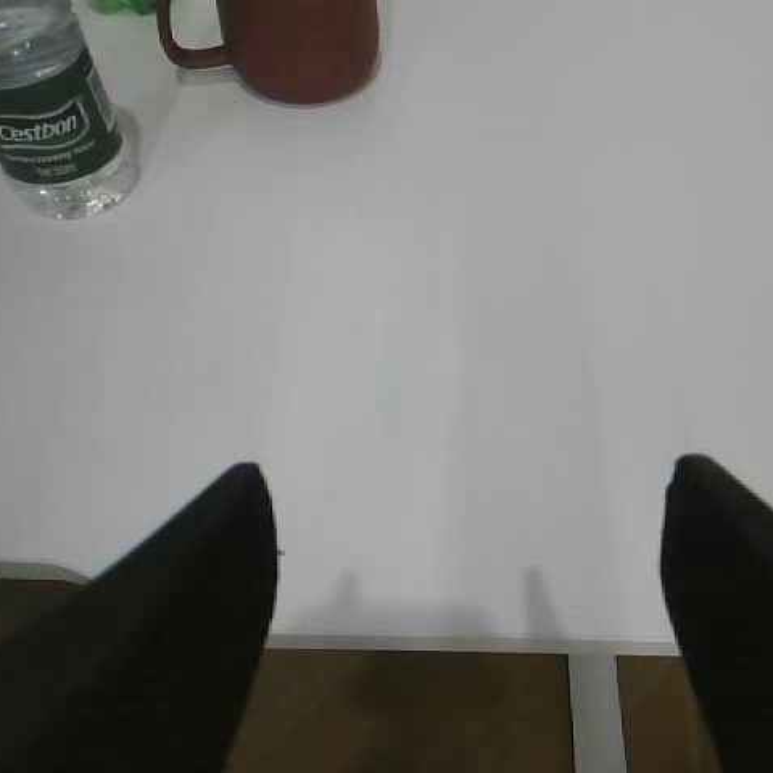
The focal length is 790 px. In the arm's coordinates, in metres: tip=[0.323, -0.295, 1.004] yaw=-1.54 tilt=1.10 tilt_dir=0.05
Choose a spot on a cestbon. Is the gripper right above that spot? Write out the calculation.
Cestbon: pixel (52, 121)
Where the gripper would land: (491, 767)
Gap right in the image ≈ -0.175 m
Gap up in the image ≈ 0.232 m
Image right, in the arm's axes = (cos(yaw), sin(yaw)) = (cos(-1.54), sin(-1.54)) = (0.031, -1.000)
Image up, in the arm's axes = (-sin(yaw), cos(yaw)) = (1.000, 0.031)
Move = gap right · image right + gap up · image up = -0.175 · (0.031, -1.000) + 0.232 · (1.000, 0.031) = (0.227, 0.182) m
Goal = tip + move = (0.323, -0.295) + (0.227, 0.182) = (0.550, -0.113) m
Length of the move = √(0.227² + 0.182²) = 0.291 m
Lined up (within 0.02 m)? 0.291 ≥ 0.02, so no
